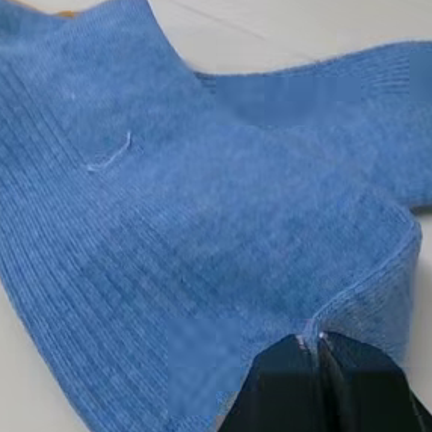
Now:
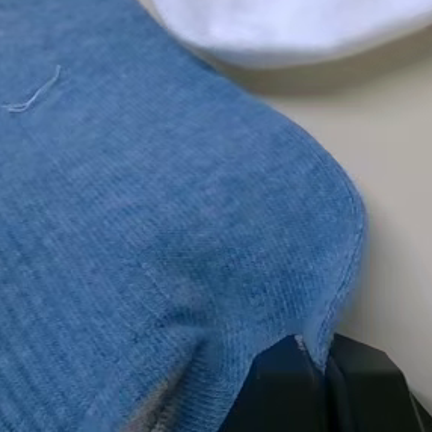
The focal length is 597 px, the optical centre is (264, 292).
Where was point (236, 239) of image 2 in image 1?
moved
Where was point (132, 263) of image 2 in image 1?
moved
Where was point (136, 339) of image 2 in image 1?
moved
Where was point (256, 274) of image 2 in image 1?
moved
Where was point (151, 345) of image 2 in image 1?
moved
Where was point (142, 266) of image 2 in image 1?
moved
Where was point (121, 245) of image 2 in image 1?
moved
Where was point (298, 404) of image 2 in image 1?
on the gripper
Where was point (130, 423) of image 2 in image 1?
moved
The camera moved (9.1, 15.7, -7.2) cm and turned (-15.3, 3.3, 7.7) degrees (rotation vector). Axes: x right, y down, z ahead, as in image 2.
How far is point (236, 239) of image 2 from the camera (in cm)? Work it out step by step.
Same point in image 1: it moved, so can't triangulate
Depth by eye ≈ 10.6 cm
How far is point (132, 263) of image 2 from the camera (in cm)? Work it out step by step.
Same point in image 1: it moved, so can't triangulate
Depth by eye ≈ 10.5 cm
